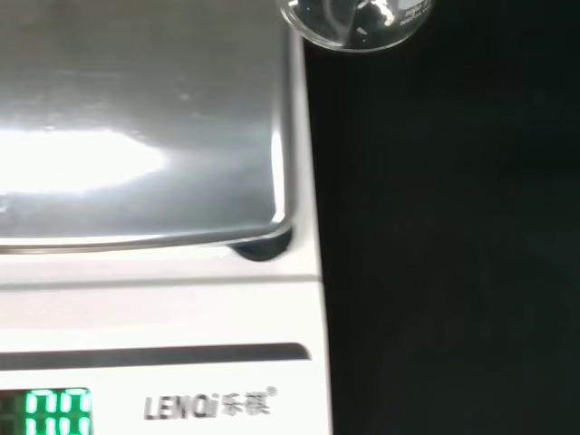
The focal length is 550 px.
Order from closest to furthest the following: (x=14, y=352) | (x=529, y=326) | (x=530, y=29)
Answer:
(x=14, y=352) → (x=529, y=326) → (x=530, y=29)

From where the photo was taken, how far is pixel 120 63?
22.6 centimetres

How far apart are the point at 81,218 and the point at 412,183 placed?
16.3cm

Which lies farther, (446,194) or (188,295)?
(446,194)

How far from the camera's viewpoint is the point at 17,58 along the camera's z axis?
0.225 meters

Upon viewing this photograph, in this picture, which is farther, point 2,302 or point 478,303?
point 478,303

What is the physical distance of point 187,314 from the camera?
20.0cm

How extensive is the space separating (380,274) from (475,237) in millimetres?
51

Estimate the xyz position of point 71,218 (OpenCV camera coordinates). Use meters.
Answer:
(-0.079, 0.000, 0.199)

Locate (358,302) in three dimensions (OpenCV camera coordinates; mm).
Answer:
(30, 39, 256)

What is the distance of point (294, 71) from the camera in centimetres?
23.4

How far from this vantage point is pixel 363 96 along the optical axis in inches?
12.17

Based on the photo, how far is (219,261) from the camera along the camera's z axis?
0.684 ft

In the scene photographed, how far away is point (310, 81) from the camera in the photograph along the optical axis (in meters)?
0.313

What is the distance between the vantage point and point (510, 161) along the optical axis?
0.291 meters

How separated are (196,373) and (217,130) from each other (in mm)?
91

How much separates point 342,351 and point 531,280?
0.096 meters

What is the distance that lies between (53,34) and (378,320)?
0.185m

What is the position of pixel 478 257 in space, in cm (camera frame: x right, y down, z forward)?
(8.9, 1.9, 26.6)

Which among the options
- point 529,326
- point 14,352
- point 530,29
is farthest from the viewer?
point 530,29

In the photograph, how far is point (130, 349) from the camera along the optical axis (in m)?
0.196

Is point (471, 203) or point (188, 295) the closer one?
point (188, 295)

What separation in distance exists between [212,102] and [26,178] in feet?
0.243
